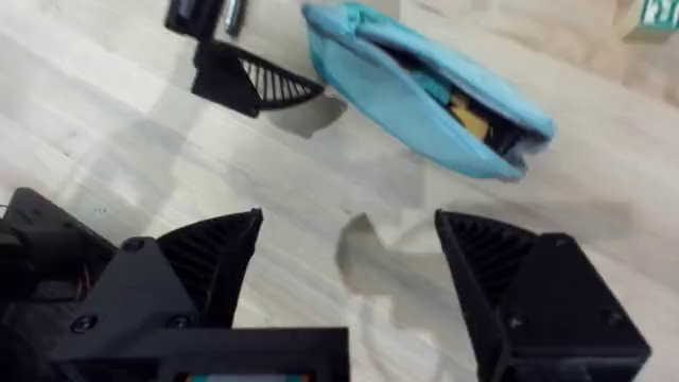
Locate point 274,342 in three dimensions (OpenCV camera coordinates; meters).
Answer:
(-0.018, 0.040, 0.099)

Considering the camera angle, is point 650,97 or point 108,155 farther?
point 108,155

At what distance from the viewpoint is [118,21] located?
0.461 metres

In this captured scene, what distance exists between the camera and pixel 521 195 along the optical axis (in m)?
0.352

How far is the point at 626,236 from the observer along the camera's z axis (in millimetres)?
331

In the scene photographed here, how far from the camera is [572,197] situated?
342mm

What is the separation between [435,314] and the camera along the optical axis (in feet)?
1.200

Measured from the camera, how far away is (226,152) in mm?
421

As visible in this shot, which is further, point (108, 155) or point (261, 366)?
point (108, 155)

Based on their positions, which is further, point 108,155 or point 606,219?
point 108,155

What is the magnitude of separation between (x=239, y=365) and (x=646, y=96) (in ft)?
1.276

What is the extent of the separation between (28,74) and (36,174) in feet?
0.420

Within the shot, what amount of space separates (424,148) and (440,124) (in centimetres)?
3.8

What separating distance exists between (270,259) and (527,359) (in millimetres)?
332

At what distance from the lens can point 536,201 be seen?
34.9 centimetres

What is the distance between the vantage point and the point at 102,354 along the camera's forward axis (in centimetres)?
9.9

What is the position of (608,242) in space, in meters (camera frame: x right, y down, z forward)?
(0.228, 0.049, 0.334)
